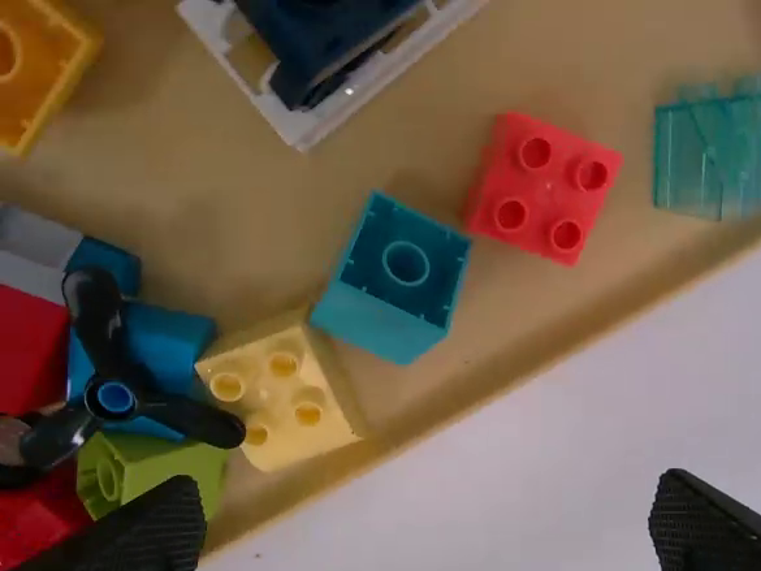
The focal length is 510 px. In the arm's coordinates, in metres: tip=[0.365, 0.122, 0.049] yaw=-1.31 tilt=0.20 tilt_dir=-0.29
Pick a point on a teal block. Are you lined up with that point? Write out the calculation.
Teal block: pixel (393, 293)
Spot straight below the gripper: (405, 360)
Offset right in the picture ≈ -0.004 m
Offset up in the picture ≈ 0.028 m
Picture right, in the arm's axes = (cos(yaw), sin(yaw)) = (cos(-1.31), sin(-1.31)) = (0.258, -0.966)
Picture up, in the arm's axes = (-sin(yaw), cos(yaw)) = (0.966, 0.258)
Move = offset right × picture right + offset up × picture up = -0.004 × (0.258, -0.966) + 0.028 × (0.966, 0.258) = (0.026, 0.011) m
Target = tip + move = (0.365, 0.122) + (0.026, 0.011) = (0.391, 0.133) m
Length of the move = √(0.026² + 0.011²) = 0.028 m
Lined up (within 0.02 m)? 0.028 ≥ 0.02, so no
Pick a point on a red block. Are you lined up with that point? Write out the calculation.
Red block: pixel (543, 189)
Spot straight below the gripper: (405, 360)
Offset right in the picture ≈ 0.036 m
Offset up in the picture ≈ 0.054 m
Picture right, in the arm's axes = (cos(yaw), sin(yaw)) = (cos(-1.31), sin(-1.31)) = (0.258, -0.966)
Picture up, in the arm's axes = (-sin(yaw), cos(yaw)) = (0.966, 0.258)
Move = offset right × picture right + offset up × picture up = 0.036 × (0.258, -0.966) + 0.054 × (0.966, 0.258) = (0.061, -0.021) m
Target = tip + move = (0.365, 0.122) + (0.061, -0.021) = (0.426, 0.101) m
Length of the move = √(0.061² + (-0.021)²) = 0.065 m
Lined up (within 0.02 m)? 0.065 ≥ 0.02, so no
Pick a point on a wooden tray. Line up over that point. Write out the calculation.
Wooden tray: pixel (520, 368)
Spot straight below the gripper: (405, 360)
Offset right in the picture ≈ 0.037 m
Offset up in the picture ≈ -0.004 m
Picture right, in the arm's axes = (cos(yaw), sin(yaw)) = (cos(-1.31), sin(-1.31)) = (0.258, -0.966)
Picture up, in the arm's axes = (-sin(yaw), cos(yaw)) = (0.966, 0.258)
Move = offset right × picture right + offset up × picture up = 0.037 × (0.258, -0.966) + (-0.004) × (0.966, 0.258) = (0.006, -0.037) m
Target = tip + move = (0.365, 0.122) + (0.006, -0.037) = (0.371, 0.085) m
Length of the move = √(0.006² + (-0.037)²) = 0.037 m
Lined up already (within 0.02 m)? 0.037 ≥ 0.02, so no
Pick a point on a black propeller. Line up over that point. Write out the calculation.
Black propeller: pixel (111, 397)
Spot straight below the gripper: (405, 360)
Offset right in the picture ≈ -0.079 m
Offset up in the picture ≈ 0.002 m
Picture right, in the arm's axes = (cos(yaw), sin(yaw)) = (cos(-1.31), sin(-1.31)) = (0.258, -0.966)
Picture up, in the arm's axes = (-sin(yaw), cos(yaw)) = (0.966, 0.258)
Move = offset right × picture right + offset up × picture up = -0.079 × (0.258, -0.966) + 0.002 × (0.966, 0.258) = (-0.018, 0.077) m
Target = tip + move = (0.365, 0.122) + (-0.018, 0.077) = (0.347, 0.199) m
Length of the move = √((-0.018)² + 0.077²) = 0.079 m
Lined up already (within 0.02 m)? 0.079 ≥ 0.02, so no
